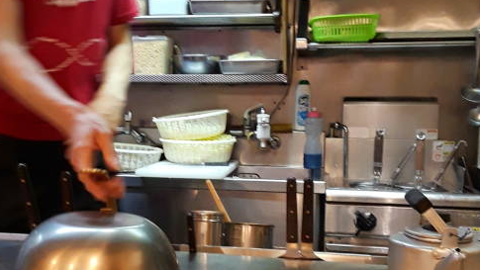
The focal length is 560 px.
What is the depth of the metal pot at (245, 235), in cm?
162.7
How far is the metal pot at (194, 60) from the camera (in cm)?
294.1
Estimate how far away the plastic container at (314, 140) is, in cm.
293.2
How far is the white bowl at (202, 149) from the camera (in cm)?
287.9
